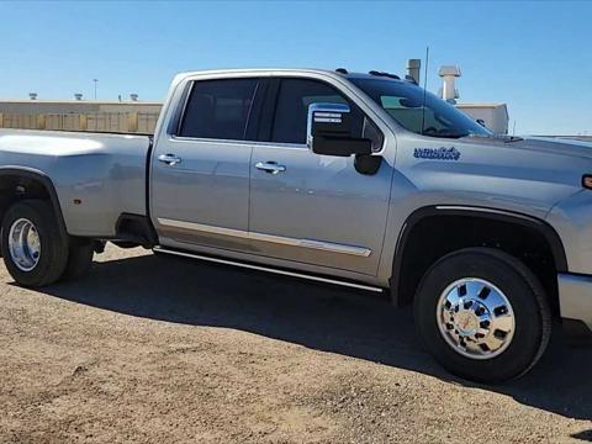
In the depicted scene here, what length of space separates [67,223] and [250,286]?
185 centimetres

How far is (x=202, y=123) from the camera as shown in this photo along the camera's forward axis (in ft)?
19.5

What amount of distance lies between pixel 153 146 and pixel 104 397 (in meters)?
2.56

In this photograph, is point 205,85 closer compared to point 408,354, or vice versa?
point 408,354

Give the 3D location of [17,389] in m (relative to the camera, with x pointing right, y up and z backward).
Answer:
(-1.66, -1.00, -4.24)

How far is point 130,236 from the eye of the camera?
247 inches

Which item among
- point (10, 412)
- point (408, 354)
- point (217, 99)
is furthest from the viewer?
point (217, 99)

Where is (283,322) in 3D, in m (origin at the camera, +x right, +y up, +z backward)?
(-0.11, -0.84, -5.80)

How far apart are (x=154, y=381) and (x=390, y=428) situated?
1.54 m

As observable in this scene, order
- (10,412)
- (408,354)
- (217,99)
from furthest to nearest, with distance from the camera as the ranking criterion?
(217,99) > (408,354) > (10,412)

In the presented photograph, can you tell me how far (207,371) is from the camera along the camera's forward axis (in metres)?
4.55

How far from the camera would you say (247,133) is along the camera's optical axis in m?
5.59

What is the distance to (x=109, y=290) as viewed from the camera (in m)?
6.87

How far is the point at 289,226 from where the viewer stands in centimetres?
521

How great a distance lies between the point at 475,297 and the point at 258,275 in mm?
1895

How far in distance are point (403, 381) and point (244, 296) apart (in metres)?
2.55

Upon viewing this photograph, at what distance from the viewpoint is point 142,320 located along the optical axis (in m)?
5.82

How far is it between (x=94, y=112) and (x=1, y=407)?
44.9 m

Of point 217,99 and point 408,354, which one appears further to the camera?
point 217,99

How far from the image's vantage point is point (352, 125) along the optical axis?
495 centimetres

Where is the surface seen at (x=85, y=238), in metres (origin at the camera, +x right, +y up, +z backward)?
(-2.00, -0.16, -6.73)

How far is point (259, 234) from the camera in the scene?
5404 millimetres

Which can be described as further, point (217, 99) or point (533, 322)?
point (217, 99)
